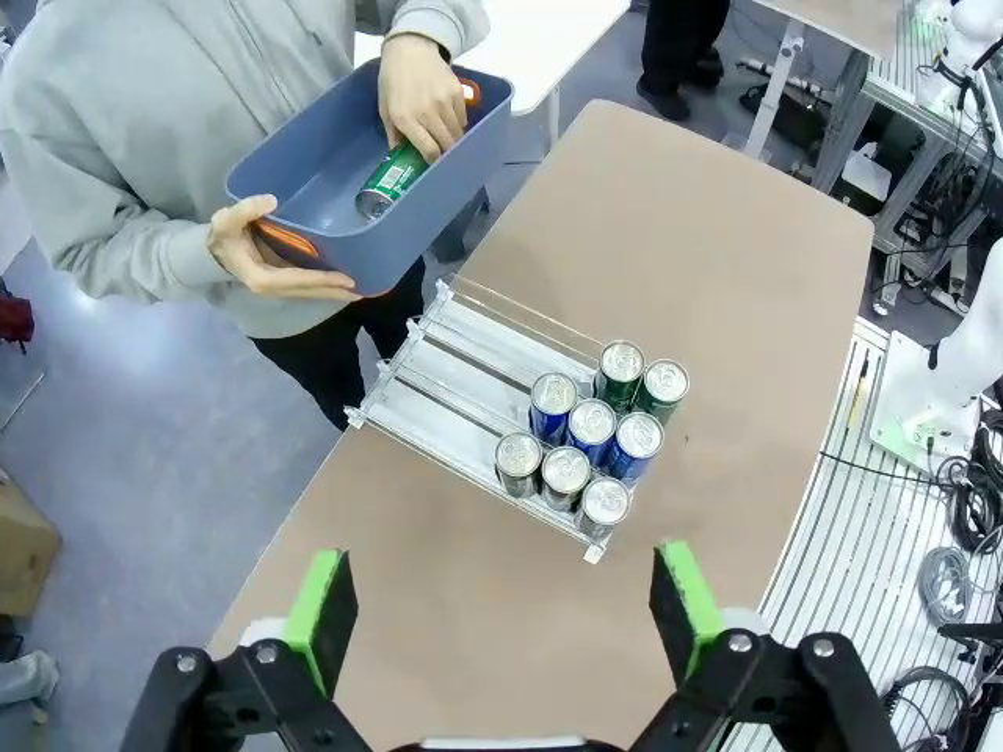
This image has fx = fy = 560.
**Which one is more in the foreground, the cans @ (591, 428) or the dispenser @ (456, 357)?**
the cans

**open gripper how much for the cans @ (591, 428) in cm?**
5 cm

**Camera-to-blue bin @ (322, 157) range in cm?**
59 cm

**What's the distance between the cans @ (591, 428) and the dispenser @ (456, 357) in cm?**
26 cm

